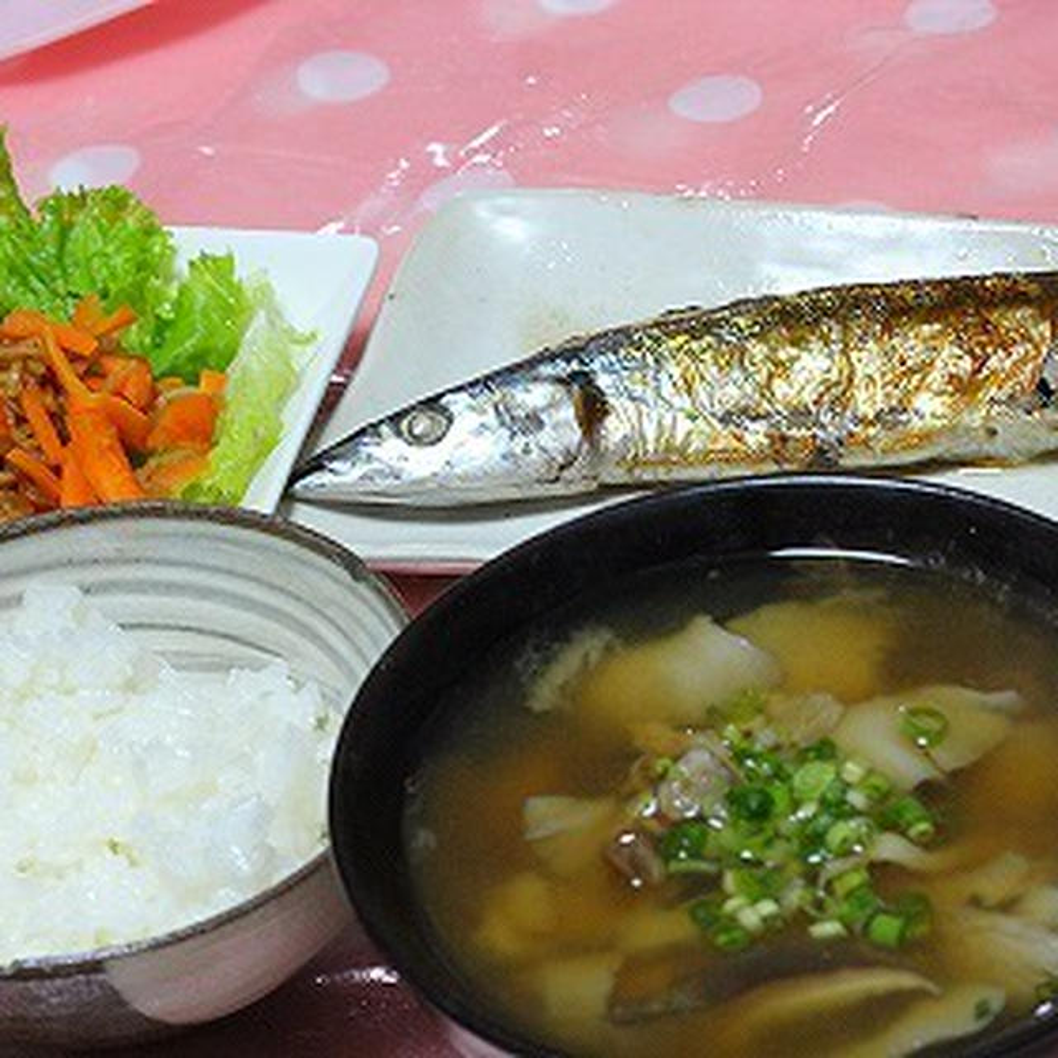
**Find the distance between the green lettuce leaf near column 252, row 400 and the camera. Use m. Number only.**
0.820

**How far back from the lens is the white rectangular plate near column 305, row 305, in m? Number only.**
0.860

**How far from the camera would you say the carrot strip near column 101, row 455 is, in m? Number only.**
0.804

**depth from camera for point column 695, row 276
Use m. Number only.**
0.858

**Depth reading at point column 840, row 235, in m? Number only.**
0.856

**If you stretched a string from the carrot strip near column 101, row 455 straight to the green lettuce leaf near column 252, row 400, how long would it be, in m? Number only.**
0.039

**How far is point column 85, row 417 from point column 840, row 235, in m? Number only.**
0.194

